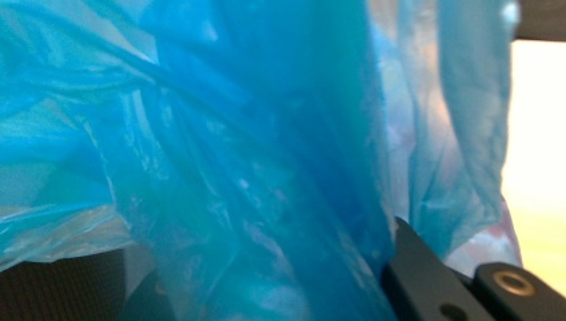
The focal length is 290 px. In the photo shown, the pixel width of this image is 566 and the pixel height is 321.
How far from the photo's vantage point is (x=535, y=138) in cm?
21.1

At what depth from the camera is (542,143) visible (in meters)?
0.207

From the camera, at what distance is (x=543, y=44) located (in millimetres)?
281

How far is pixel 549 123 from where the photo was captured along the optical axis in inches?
8.58

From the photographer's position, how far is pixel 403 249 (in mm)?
52
